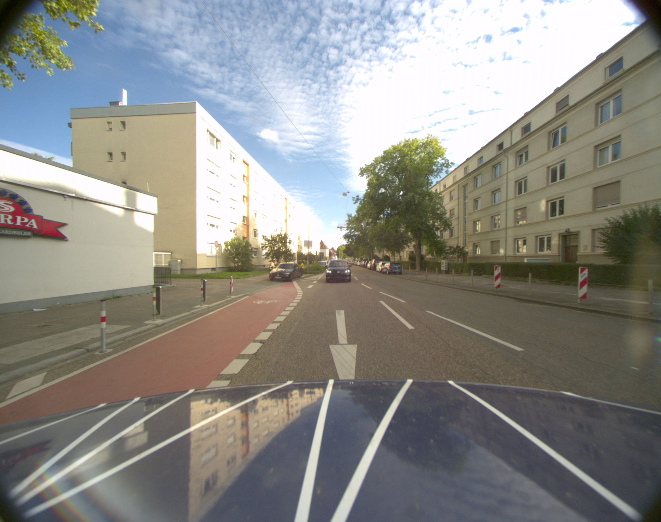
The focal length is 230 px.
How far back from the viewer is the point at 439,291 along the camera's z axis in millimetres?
12573

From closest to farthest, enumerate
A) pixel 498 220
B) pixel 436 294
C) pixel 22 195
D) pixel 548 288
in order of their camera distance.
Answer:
1. pixel 22 195
2. pixel 436 294
3. pixel 548 288
4. pixel 498 220

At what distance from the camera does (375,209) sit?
27724mm

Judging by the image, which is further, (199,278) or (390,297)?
(199,278)

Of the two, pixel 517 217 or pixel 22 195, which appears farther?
pixel 517 217

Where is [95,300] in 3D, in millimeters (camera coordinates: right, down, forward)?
(-8354, 1295, 8212)

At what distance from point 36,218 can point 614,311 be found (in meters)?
17.3

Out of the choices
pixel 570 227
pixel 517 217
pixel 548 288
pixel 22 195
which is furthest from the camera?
pixel 517 217

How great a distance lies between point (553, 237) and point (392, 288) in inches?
675

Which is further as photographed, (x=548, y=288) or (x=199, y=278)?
(x=199, y=278)

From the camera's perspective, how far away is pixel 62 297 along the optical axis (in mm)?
7301

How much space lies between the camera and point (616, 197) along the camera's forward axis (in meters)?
15.6

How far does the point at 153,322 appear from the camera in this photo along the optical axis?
600 centimetres

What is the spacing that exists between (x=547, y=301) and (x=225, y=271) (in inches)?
1039

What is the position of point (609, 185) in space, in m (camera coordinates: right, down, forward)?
(18.99, -5.34, 15.90)

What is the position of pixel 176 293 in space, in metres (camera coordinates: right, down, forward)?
(-7.67, 1.47, 11.49)

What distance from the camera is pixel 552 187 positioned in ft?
65.5

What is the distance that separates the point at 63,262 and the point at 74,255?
1.14 ft

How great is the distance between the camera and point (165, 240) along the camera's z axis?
69.9 feet

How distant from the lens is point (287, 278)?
1784 cm

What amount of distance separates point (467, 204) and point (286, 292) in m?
32.7

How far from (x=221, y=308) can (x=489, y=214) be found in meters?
31.5

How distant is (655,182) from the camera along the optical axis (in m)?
13.5
